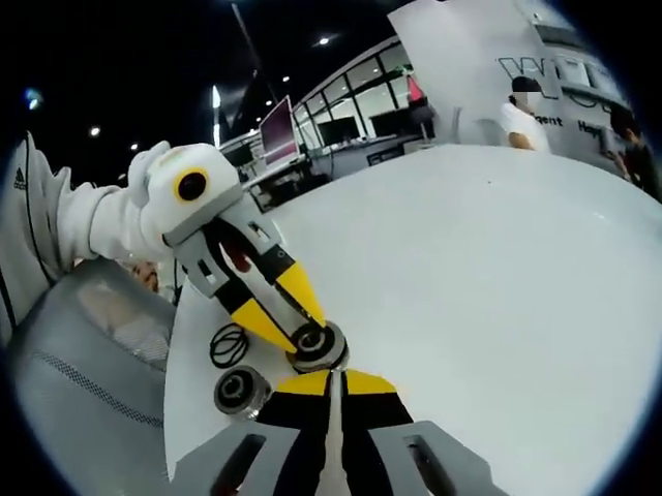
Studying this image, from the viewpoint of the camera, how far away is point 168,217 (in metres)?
0.109

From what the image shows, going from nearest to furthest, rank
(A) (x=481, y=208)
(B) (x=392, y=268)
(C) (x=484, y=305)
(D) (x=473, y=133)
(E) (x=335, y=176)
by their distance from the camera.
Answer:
(C) (x=484, y=305) < (B) (x=392, y=268) < (A) (x=481, y=208) < (D) (x=473, y=133) < (E) (x=335, y=176)

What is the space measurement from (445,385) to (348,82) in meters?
4.230

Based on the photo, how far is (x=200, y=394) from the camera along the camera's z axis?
0.141 meters

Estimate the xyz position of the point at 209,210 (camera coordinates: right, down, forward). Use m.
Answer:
(-0.086, -0.037, 0.132)

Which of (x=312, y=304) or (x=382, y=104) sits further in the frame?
(x=382, y=104)

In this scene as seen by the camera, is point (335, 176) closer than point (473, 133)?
No

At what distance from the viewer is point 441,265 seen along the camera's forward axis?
0.627ft

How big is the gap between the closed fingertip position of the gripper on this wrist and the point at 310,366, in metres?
0.019

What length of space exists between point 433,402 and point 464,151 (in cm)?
84.1

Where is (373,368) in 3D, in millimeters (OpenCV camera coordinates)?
(26, 69, 129)

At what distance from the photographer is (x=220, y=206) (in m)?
0.139

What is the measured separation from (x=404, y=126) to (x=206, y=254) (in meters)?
3.027

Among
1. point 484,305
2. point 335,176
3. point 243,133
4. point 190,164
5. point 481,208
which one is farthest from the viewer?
point 243,133

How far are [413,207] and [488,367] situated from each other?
0.275 m

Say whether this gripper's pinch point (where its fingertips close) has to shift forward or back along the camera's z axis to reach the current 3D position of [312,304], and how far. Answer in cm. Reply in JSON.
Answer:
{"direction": "forward", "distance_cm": 2.3}

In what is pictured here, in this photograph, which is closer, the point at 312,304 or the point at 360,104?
the point at 312,304

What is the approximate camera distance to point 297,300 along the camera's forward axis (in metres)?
0.147

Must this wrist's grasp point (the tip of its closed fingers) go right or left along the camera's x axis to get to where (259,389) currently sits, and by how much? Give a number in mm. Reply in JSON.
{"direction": "left", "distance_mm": 53}

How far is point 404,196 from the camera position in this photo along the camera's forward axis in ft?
1.225

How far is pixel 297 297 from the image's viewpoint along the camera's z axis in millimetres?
148

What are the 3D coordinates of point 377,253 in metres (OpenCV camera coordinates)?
(0.049, -0.010, 0.243)

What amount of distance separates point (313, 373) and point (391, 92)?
140.29 inches

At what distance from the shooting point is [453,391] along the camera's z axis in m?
0.096

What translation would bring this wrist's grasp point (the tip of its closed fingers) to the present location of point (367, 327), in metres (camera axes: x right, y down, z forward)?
(0.022, -0.012, 0.036)

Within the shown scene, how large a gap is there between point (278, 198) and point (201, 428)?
355.6cm

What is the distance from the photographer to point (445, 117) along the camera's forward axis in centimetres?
157.2
